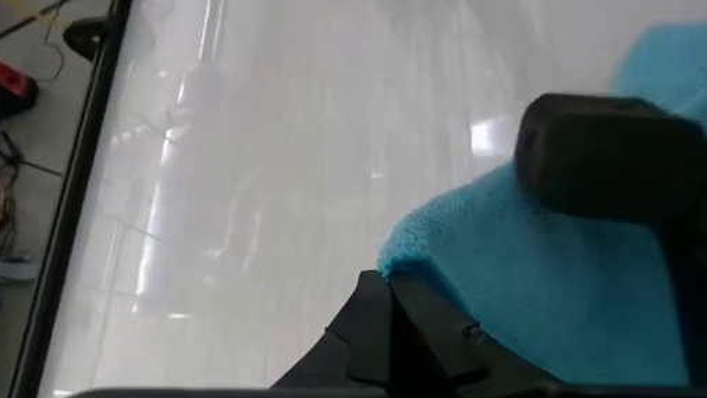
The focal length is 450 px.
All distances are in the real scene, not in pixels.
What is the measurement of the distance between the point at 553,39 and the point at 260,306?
26.7 centimetres

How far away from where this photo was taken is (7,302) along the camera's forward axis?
159.3 cm

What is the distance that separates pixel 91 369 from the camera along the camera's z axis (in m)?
0.373

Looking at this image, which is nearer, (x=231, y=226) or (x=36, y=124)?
(x=231, y=226)

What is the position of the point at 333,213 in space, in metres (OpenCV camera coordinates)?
(-0.015, 0.011, 0.324)

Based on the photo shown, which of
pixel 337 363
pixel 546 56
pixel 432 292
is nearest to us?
pixel 337 363

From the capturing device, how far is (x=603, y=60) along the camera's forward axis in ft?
0.901

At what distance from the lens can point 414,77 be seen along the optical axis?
33.6cm

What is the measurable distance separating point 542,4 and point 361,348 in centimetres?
31.3

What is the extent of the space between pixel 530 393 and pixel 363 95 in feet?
1.071

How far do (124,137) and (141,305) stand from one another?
0.643 feet

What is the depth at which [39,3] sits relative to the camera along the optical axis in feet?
9.516

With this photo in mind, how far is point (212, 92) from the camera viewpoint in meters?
0.434

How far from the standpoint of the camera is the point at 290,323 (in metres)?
0.305

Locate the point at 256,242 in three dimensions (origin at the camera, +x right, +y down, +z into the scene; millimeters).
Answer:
(-75, 34, 346)

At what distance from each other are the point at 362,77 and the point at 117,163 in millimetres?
280

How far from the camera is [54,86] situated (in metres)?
2.366

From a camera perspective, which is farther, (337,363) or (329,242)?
(329,242)

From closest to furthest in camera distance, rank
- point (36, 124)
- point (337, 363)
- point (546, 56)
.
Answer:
point (337, 363) → point (546, 56) → point (36, 124)

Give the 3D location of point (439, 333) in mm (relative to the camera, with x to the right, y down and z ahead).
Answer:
(14, 22, 73)

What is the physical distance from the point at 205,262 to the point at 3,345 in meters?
1.675

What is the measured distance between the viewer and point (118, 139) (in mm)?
478

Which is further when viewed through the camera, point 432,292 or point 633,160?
point 633,160
